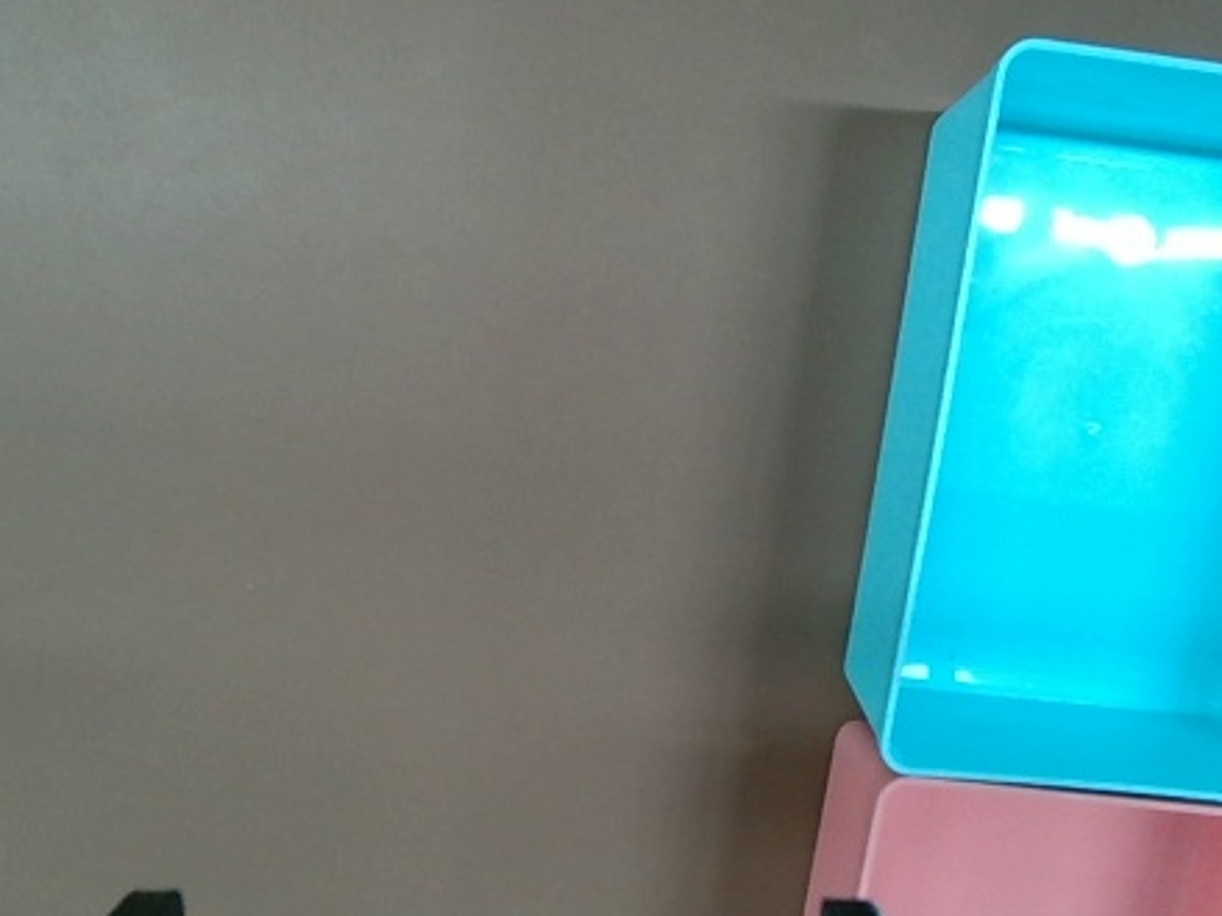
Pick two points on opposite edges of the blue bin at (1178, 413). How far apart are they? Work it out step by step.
True span ≈ 32.5 cm
Edges: (1123, 789), (1221, 64)
Span in the image = sqrt((1221 - 1123)^2 + (789 - 64)^2) = 732 px
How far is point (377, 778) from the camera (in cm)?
59.8
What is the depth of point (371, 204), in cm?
53.9
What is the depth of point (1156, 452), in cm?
57.8
